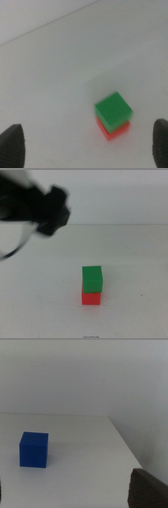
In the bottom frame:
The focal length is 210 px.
Operator: Approach-axis distance from fingertips to the blue cube near [33, 450], please. (in centimetres)
Robot: ~25.4 cm
Operator: Say whether the arm needs to shift left or right to align with the blue cube near [33, 450].
Robot: Left
